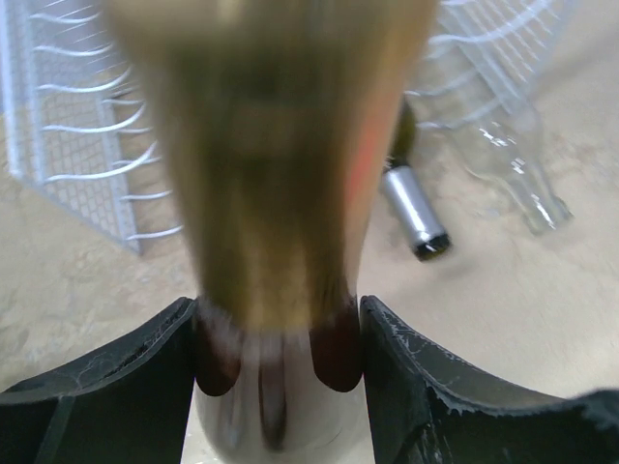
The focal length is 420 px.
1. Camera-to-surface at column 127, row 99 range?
43.5 cm
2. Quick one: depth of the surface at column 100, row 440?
6.9 cm
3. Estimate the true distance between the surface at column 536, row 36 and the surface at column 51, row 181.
45.1 cm
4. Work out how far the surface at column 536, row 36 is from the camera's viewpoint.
41.6 cm
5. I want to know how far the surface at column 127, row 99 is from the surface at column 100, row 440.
43.6 cm
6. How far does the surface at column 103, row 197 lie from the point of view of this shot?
33.9 cm
